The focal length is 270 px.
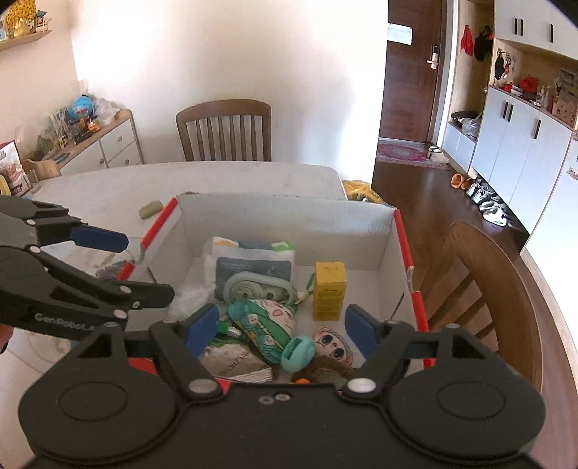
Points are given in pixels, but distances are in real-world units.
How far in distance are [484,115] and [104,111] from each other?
2.74 m

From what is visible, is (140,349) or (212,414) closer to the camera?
(212,414)

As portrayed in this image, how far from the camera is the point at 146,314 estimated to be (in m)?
0.27

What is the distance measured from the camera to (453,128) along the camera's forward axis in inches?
85.17

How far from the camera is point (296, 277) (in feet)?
1.20

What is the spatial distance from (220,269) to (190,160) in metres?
1.11

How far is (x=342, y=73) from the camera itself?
102.1cm

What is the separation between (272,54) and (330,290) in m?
1.15

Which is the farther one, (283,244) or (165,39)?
(165,39)

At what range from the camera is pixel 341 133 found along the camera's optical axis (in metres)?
1.23

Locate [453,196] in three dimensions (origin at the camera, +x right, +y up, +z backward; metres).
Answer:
(1.454, 0.435, -1.940)

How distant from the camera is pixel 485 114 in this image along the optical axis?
159.5 centimetres

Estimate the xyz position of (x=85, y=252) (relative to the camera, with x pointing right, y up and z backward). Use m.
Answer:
(-0.381, -0.010, -0.419)

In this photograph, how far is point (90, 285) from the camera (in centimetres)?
11.5

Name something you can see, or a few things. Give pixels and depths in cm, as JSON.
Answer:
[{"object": "red-edged cardboard box", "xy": [285, 213], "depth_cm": 32.9}, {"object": "yellow carton", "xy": [328, 284], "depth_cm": 26.8}, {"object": "green plush", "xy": [267, 324], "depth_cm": 26.5}, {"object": "teal sharpener", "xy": [297, 354], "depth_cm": 23.8}]

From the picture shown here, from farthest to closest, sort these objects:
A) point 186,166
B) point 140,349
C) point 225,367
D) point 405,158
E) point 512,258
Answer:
point 405,158 > point 512,258 > point 186,166 > point 225,367 > point 140,349

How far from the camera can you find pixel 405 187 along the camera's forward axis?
2.03 meters

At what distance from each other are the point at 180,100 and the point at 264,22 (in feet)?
1.87
